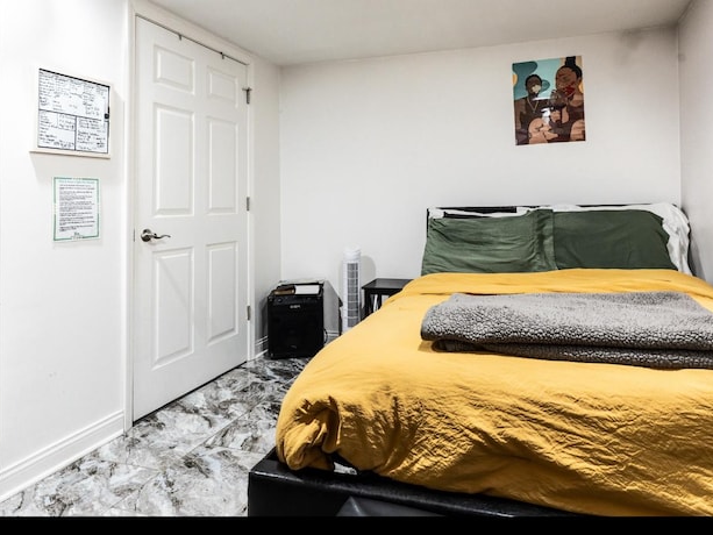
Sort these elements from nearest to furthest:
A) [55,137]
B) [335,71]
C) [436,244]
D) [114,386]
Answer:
1. [55,137]
2. [114,386]
3. [436,244]
4. [335,71]

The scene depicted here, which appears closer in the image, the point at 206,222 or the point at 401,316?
the point at 401,316

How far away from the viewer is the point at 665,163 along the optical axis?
3096mm

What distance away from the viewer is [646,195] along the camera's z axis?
3138 millimetres

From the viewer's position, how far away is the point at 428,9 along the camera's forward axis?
2.77 metres

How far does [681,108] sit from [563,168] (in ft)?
2.38

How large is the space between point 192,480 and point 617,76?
331 centimetres

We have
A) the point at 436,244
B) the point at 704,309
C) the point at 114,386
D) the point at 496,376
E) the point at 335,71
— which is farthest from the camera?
the point at 335,71

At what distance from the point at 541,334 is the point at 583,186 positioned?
93.5 inches

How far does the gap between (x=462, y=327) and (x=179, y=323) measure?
6.65 feet

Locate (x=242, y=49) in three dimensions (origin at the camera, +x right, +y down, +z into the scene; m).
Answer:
(-0.78, -1.48, 3.36)

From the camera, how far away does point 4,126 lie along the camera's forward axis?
181 cm

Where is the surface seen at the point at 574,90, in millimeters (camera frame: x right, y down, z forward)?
(1412, -1152, 3227)

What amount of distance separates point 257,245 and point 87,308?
1.51m

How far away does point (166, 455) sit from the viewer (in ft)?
7.01

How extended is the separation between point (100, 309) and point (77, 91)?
38.2 inches

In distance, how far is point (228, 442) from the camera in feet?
7.38

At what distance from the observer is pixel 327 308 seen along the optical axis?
3942mm

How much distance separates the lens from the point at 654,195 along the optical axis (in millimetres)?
3125

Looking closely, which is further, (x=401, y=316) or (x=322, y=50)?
(x=322, y=50)

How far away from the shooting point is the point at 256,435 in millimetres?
2324

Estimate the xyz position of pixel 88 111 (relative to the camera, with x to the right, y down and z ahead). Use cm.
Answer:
(-118, -69, 217)

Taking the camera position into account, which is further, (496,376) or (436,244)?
(436,244)
